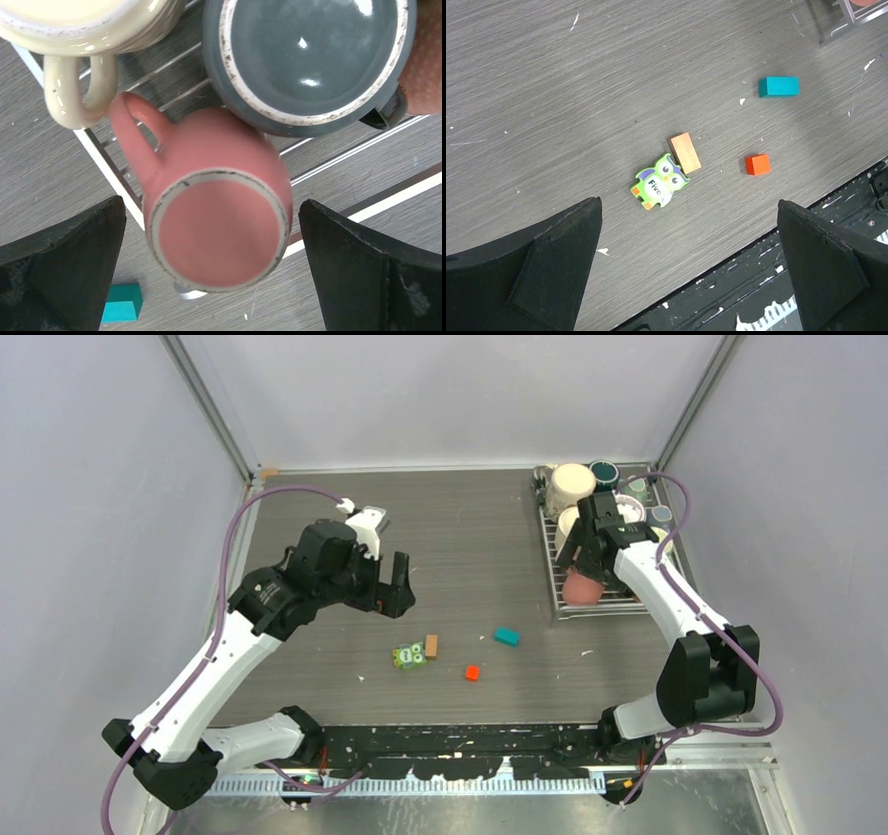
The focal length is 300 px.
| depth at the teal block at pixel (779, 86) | 40.3 cm |
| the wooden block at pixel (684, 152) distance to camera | 38.5 cm |
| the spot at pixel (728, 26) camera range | 41.4 cm |
